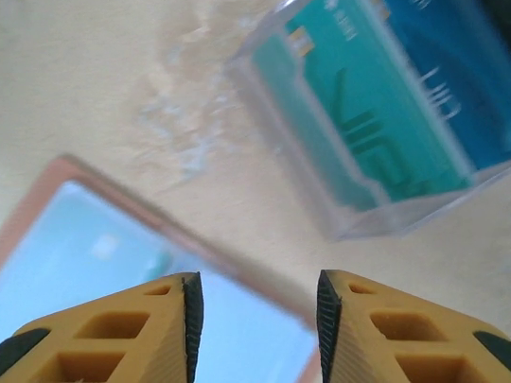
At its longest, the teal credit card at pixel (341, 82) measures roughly 88 millimeters.
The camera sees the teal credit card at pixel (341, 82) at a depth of 151 millimeters.
